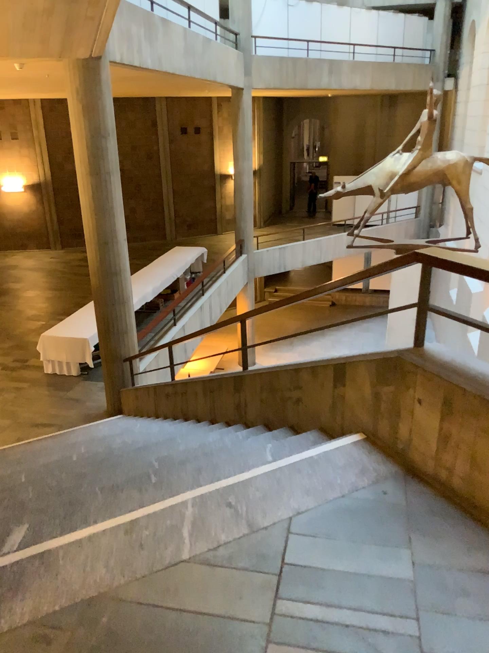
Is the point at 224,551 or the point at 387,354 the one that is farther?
the point at 387,354

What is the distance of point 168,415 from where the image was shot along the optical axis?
16.0 ft

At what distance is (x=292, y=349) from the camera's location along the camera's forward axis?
3453 millimetres

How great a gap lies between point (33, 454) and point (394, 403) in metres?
3.37

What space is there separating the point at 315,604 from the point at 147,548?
651 millimetres

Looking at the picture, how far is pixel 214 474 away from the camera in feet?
8.38

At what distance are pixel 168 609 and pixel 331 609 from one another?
526 millimetres

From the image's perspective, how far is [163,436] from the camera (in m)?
4.06

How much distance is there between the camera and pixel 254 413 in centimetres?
378

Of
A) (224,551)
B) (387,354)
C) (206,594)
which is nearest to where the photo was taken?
(206,594)

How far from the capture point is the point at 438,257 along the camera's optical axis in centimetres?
220

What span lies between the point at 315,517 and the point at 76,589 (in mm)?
927

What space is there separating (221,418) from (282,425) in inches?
35.4

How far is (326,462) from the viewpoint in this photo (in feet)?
8.18

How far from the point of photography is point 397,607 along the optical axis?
1.73 m

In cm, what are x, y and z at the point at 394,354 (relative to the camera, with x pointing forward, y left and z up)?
(241, -68, -16)

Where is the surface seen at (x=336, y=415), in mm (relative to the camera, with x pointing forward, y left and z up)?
(2918, -504, -523)

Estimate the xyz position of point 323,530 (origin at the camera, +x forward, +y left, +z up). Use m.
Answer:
(2.08, -0.31, -0.82)

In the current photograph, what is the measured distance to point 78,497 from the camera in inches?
111

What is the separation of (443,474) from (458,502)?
123 millimetres

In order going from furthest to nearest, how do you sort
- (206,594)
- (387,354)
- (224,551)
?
(387,354) → (224,551) → (206,594)

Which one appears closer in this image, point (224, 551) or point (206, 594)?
point (206, 594)
